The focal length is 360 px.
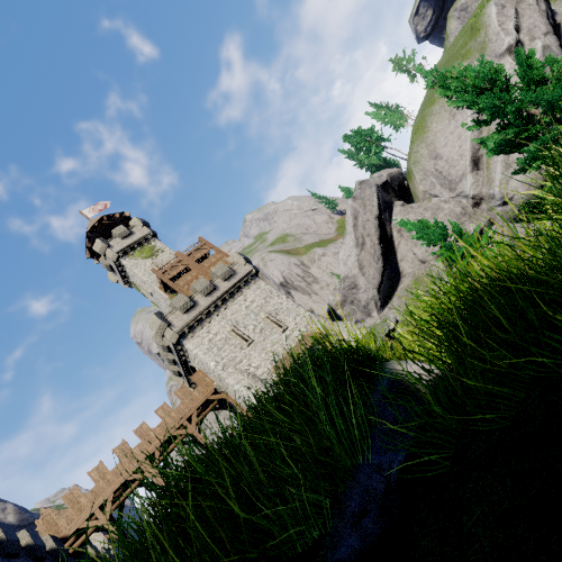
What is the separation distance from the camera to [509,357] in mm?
2094

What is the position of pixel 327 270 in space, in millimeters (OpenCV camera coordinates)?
(8057, -1828, 62017)

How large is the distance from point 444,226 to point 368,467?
32658 millimetres

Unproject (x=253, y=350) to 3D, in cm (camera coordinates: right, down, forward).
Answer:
(-238, 596, 3115)

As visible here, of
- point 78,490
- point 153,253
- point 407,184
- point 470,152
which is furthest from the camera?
point 407,184

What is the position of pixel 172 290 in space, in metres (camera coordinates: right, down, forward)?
(-11.69, 1.04, 39.07)

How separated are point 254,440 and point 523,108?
1455 cm

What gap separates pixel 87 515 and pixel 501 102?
34.0 m

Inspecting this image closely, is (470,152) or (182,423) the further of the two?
(470,152)

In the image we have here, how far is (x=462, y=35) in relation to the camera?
43.2m

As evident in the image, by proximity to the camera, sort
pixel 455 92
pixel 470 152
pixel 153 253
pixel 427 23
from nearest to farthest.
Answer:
pixel 455 92 → pixel 470 152 → pixel 153 253 → pixel 427 23

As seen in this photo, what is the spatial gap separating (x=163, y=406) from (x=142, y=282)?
51.9 ft

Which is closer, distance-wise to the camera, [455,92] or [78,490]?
[455,92]

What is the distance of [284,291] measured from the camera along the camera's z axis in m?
66.4

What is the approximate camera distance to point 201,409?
106 feet

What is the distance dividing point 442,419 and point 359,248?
3867 centimetres

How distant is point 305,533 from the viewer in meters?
2.16

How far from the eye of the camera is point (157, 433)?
1165 inches

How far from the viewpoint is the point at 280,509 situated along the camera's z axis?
85.8 inches

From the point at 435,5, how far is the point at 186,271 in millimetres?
74612

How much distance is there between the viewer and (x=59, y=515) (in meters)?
36.4

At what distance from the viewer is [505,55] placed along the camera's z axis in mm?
33954

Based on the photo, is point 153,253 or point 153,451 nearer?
point 153,451
